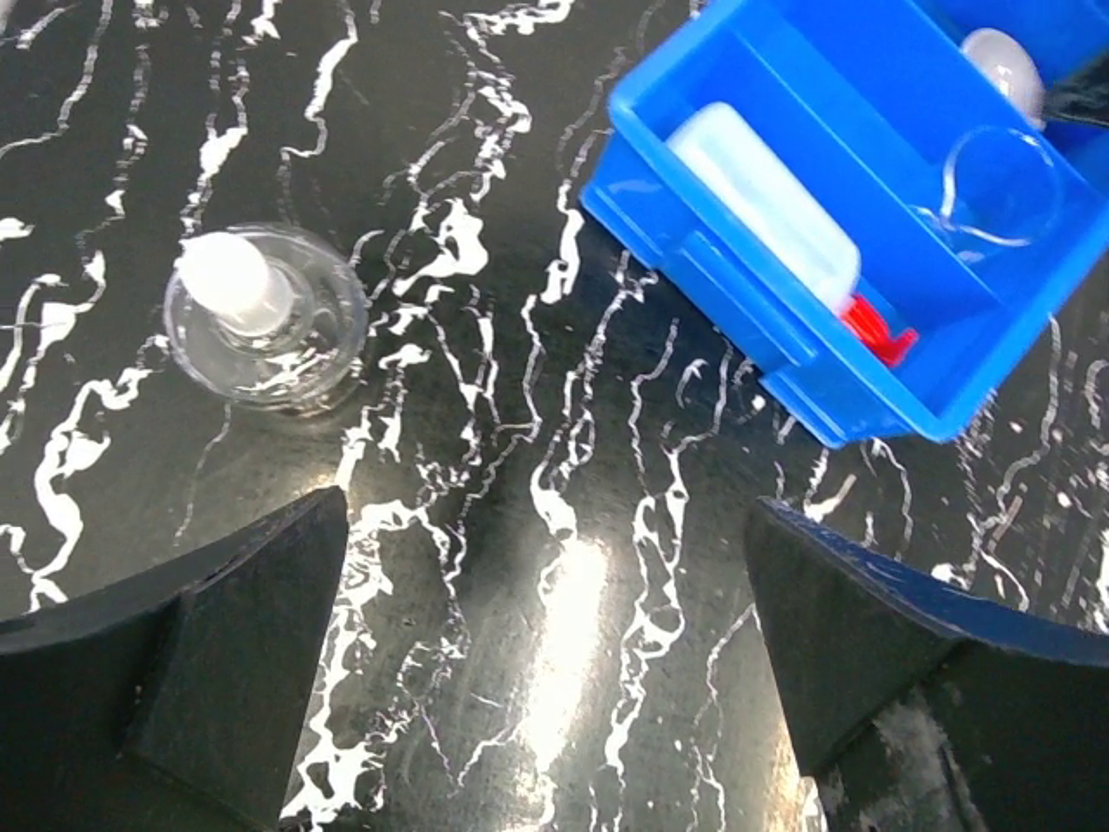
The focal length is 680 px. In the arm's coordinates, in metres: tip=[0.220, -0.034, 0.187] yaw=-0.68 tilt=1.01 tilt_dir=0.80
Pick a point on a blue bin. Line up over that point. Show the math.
Blue bin: pixel (860, 91)
Going straight down, the gripper lands at: (493, 513)
Gap right in the image ≈ 0.199 m
Gap up in the image ≈ 0.239 m
Image right, in the arm's axes = (cos(yaw), sin(yaw)) = (cos(-0.68), sin(-0.68)) = (0.778, -0.629)
Image up, in the arm's axes = (-sin(yaw), cos(yaw)) = (0.629, 0.778)
Move = gap right × image right + gap up × image up = 0.199 × (0.778, -0.629) + 0.239 × (0.629, 0.778) = (0.305, 0.061) m
New position = tip + move = (0.220, -0.034) + (0.305, 0.061) = (0.525, 0.027) m
Length of the move = √(0.305² + 0.061²) = 0.311 m
Already lined up (within 0.02 m)? 0.311 ≥ 0.02, so no
